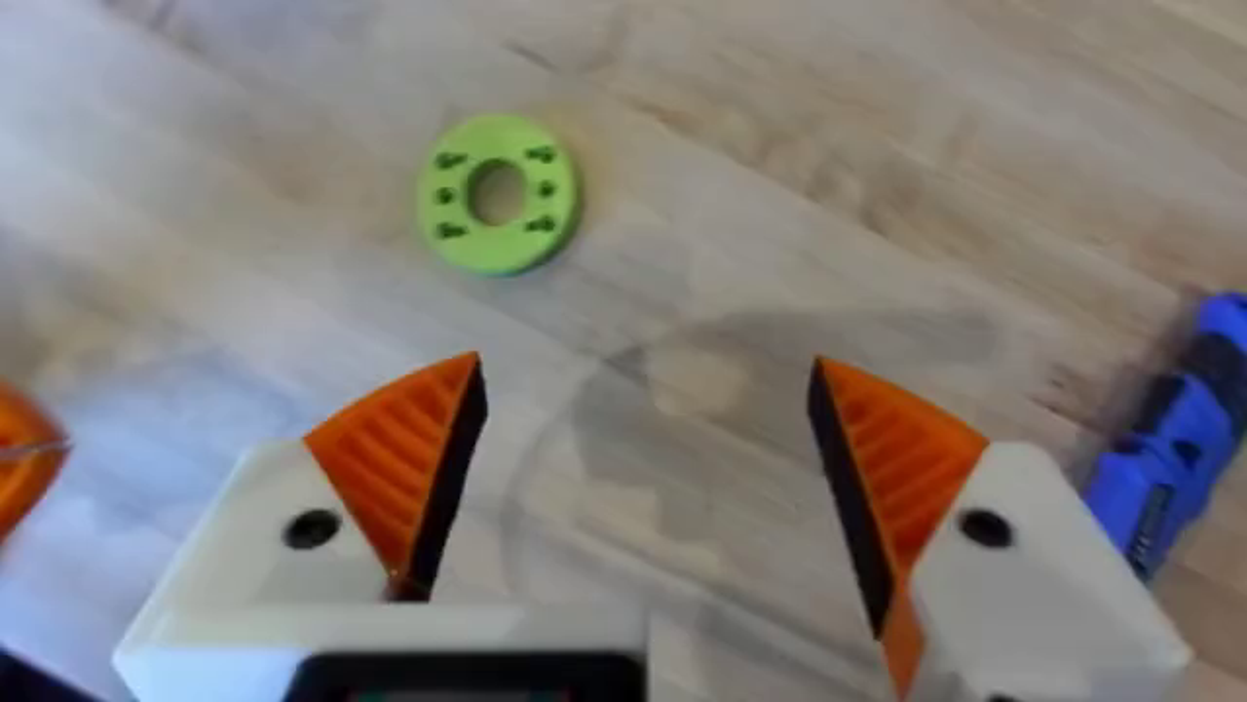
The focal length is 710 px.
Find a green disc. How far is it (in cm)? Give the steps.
Location: (495, 139)
Opposite edges: (419, 195), (577, 195)
Size in the image = 577 - 419 = 158 px
Actual size: about 8.9 cm
Depth = focal length * actual size / size in the image = 710 * 8.9 / 158 = 40.0 cm
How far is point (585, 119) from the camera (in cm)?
41.4
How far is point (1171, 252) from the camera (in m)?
0.398
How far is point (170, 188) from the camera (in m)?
0.428
